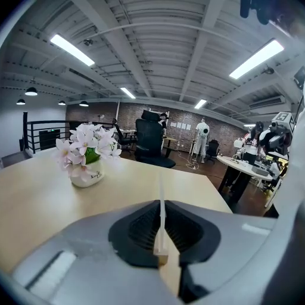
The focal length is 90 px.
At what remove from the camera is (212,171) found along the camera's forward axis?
2.564 meters

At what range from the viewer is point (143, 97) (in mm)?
4154

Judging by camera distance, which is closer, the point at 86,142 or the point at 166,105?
the point at 86,142

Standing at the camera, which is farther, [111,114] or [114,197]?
[111,114]

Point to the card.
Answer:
(162, 216)

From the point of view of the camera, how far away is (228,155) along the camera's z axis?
4124 mm

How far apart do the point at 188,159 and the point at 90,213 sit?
3738mm

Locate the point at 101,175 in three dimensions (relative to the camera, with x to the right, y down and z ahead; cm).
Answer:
(-18.2, 8.1, 29.6)

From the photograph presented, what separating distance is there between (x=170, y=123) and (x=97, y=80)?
12.501ft

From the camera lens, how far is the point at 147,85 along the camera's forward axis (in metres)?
3.097

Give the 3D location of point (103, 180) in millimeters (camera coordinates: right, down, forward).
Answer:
(-178, 99, 299)

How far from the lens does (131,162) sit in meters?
0.516

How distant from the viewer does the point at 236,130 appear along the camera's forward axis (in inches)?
148.03

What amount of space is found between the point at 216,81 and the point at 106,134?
3.326 metres

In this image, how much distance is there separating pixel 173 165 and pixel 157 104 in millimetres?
3996

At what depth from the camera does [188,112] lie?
13.860ft

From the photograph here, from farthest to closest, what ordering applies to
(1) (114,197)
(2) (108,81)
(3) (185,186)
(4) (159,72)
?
(2) (108,81), (4) (159,72), (3) (185,186), (1) (114,197)

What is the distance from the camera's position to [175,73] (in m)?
2.169
